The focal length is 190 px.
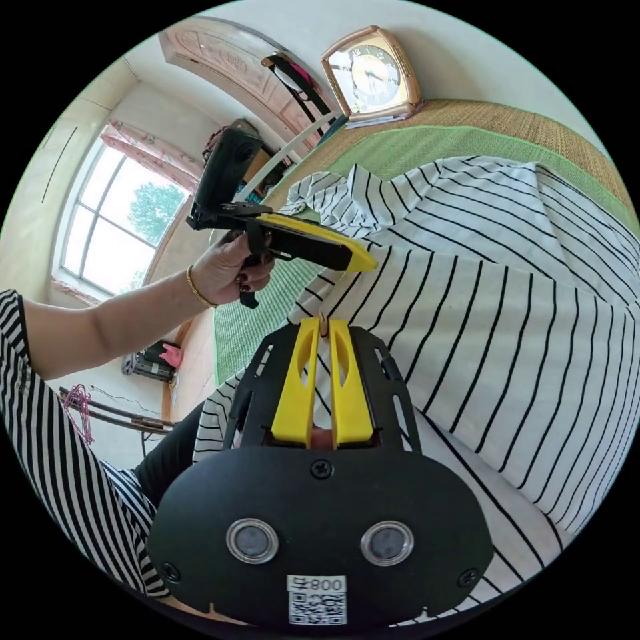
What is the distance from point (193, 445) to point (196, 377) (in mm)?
2168

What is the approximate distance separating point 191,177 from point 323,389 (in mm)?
2964

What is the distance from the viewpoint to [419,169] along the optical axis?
0.190m

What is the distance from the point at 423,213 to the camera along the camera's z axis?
17.6cm

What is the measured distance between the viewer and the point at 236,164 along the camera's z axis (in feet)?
0.406

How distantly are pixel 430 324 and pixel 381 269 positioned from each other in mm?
80

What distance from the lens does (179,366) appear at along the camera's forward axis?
2725 mm

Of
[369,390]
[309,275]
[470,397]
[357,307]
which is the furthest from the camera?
[309,275]

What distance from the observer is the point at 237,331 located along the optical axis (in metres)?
0.342

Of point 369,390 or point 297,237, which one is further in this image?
point 297,237

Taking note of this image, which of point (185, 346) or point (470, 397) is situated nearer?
point (470, 397)

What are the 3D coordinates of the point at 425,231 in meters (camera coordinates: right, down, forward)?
(0.115, -0.101, 0.168)

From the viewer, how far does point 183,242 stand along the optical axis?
7.287 feet

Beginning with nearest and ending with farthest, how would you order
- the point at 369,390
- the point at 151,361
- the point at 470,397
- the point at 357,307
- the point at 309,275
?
the point at 369,390
the point at 470,397
the point at 357,307
the point at 309,275
the point at 151,361

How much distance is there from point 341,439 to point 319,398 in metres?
0.125

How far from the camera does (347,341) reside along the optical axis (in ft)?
0.320

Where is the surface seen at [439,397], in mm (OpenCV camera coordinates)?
(90, 53, 115)

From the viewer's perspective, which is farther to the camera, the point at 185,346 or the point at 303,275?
the point at 185,346

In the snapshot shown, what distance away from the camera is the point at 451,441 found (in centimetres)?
9.7

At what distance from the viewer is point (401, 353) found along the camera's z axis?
0.480ft

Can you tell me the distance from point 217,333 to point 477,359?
47.4 centimetres

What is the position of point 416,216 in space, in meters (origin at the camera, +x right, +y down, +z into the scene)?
(0.115, -0.127, 0.181)

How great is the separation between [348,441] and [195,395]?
2396 millimetres
